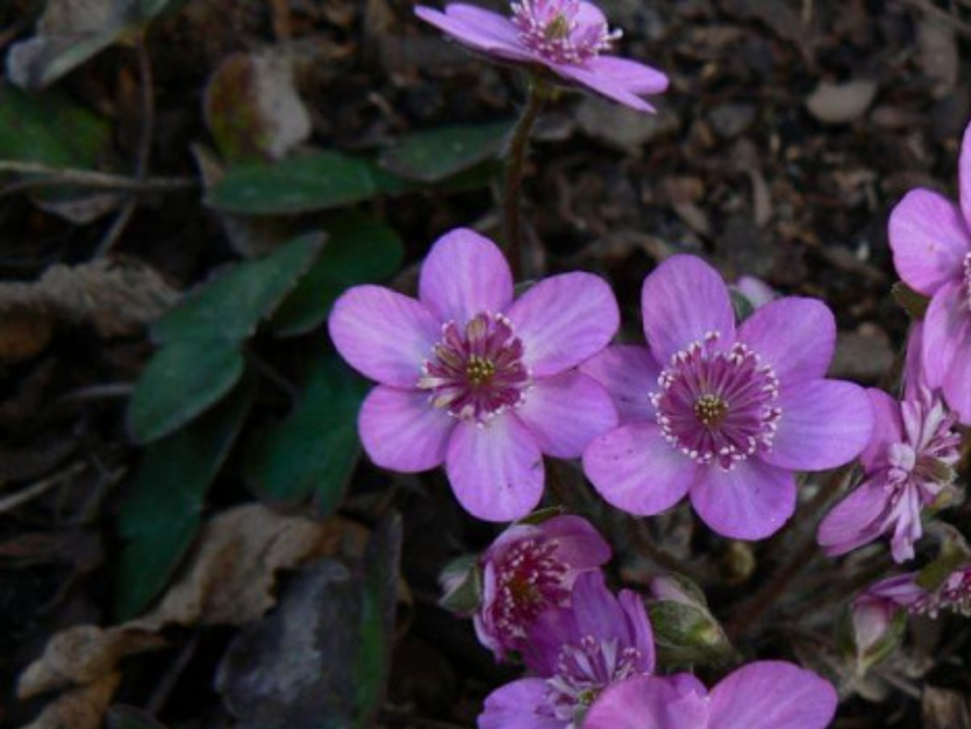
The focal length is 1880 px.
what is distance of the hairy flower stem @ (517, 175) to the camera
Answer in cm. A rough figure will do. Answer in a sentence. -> It's roughly 17 cm from the lens.
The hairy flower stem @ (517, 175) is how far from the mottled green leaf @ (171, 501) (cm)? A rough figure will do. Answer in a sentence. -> It's about 5 cm.
